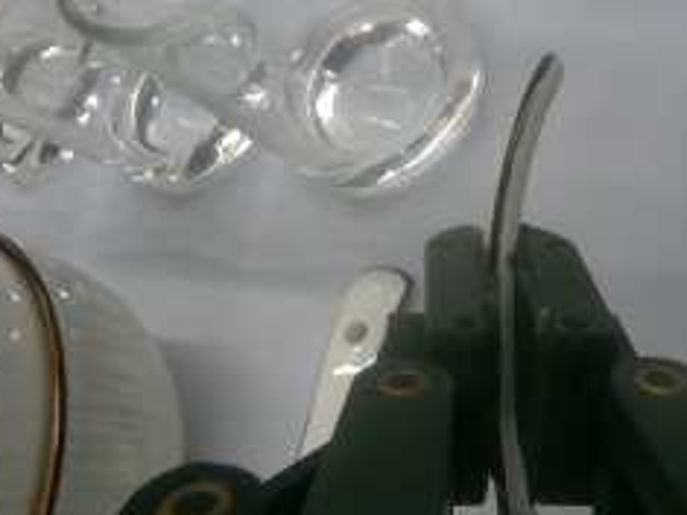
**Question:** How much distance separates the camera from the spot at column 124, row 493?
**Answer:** Maybe 14.2 cm.

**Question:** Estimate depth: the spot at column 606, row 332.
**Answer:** Maybe 7.3 cm.

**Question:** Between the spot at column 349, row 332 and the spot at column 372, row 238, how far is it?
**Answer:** About 2.8 cm.

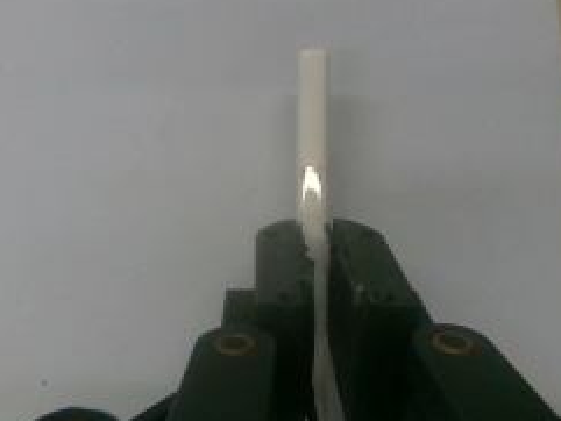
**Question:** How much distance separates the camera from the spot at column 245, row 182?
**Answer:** Maybe 13.1 cm.

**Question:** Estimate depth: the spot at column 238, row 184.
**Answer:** Maybe 13.1 cm.

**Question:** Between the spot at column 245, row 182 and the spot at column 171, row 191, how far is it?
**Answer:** About 2.0 cm.

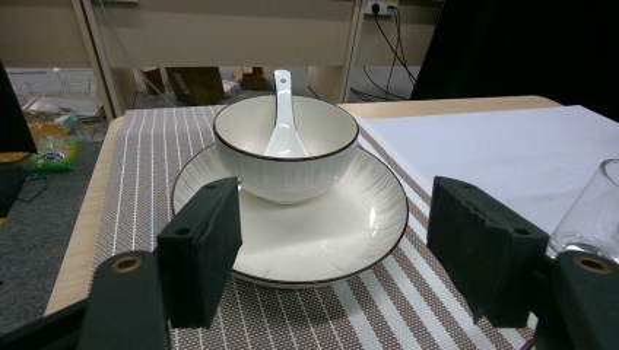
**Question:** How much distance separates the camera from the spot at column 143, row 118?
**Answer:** Maybe 41.4 cm.

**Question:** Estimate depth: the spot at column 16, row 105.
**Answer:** Maybe 103.2 cm.

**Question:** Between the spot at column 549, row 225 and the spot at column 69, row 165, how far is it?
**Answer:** About 158.0 cm.

